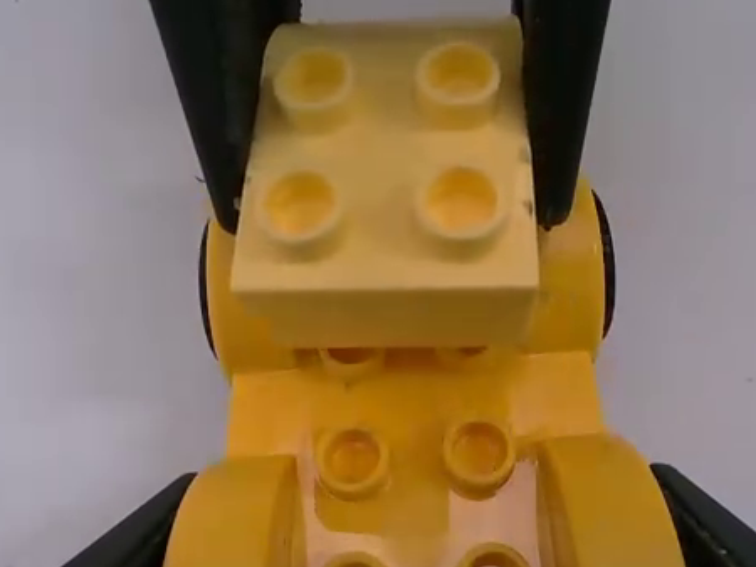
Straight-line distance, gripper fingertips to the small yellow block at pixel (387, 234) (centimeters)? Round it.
4
